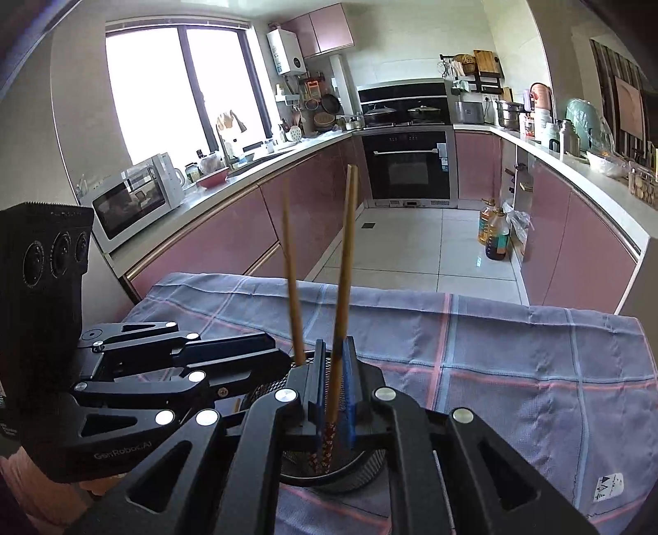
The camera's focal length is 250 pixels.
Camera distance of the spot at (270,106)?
About 183.5 centimetres.

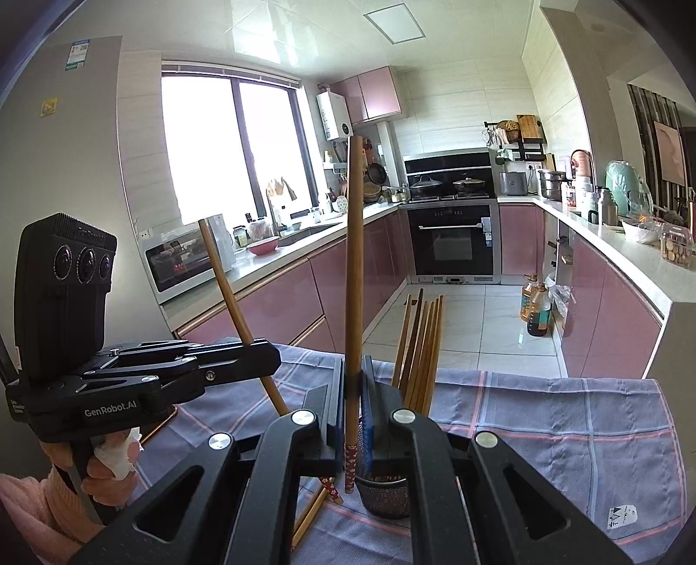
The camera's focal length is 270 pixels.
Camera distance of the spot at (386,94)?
About 203.8 centimetres.

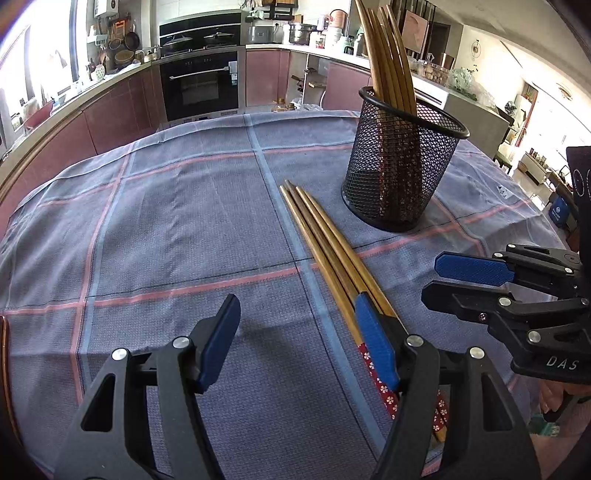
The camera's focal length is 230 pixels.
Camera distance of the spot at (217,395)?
About 9.2 centimetres.

